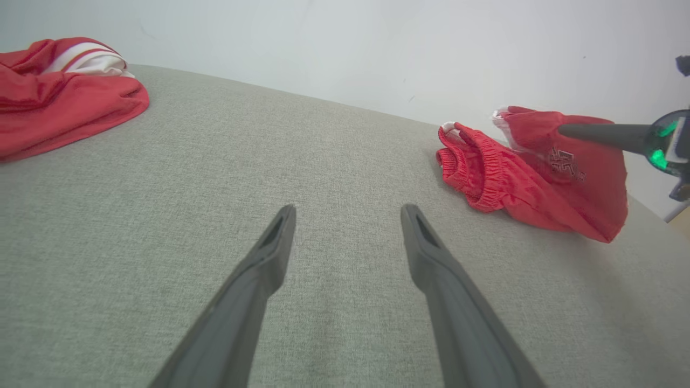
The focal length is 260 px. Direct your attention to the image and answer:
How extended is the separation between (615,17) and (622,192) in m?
0.631

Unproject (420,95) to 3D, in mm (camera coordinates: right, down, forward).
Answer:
(187, -277, 647)

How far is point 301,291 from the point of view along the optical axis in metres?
0.182

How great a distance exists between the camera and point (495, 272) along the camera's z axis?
0.775 ft

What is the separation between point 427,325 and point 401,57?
0.590 m

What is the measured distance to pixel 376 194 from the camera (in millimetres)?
267

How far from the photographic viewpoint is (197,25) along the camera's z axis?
0.520 metres

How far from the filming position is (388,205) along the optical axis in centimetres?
25.9

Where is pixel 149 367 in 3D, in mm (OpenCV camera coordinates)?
(-107, 88, 137)

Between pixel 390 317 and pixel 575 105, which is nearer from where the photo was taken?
pixel 390 317

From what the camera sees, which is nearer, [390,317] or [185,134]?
[390,317]

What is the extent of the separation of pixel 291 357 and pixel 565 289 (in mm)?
259

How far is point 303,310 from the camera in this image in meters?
0.175

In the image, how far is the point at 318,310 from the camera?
17.8 centimetres

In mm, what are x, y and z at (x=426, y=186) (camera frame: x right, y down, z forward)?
(93, -23, 300)

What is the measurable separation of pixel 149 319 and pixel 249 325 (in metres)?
0.127

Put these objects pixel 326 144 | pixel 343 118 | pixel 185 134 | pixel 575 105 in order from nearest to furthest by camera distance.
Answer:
1. pixel 185 134
2. pixel 326 144
3. pixel 343 118
4. pixel 575 105

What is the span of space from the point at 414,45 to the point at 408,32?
3.1 centimetres

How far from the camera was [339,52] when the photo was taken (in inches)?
22.61

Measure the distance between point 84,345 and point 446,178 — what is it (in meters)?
0.320

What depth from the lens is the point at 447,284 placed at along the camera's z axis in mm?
74

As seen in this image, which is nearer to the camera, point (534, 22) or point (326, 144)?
point (326, 144)

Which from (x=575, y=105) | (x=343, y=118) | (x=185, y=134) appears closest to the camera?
(x=185, y=134)
